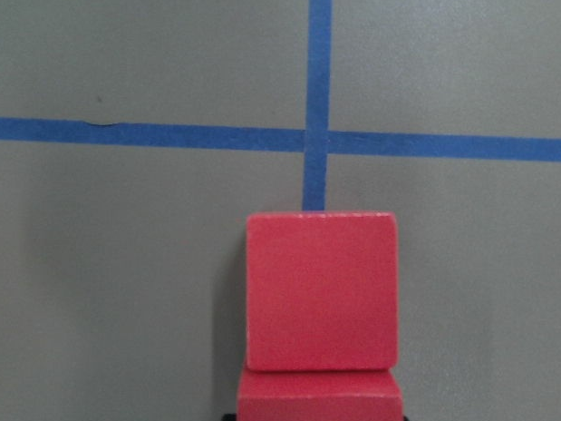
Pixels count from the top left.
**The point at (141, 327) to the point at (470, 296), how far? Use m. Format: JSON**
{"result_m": 0.146}

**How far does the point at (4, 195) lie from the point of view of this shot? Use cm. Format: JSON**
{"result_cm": 18.8}

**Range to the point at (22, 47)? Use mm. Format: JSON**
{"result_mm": 186}

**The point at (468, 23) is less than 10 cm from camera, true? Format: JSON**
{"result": false}

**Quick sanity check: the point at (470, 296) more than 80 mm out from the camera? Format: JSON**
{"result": true}

